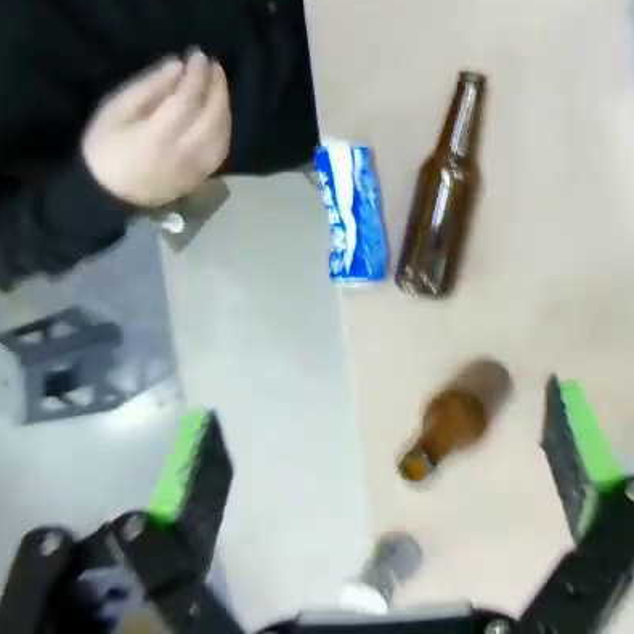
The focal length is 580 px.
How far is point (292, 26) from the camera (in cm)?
57.8
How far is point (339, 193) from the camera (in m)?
0.498
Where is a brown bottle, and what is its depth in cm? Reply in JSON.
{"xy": [448, 175], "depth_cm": 46.0}
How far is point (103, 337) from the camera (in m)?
1.852
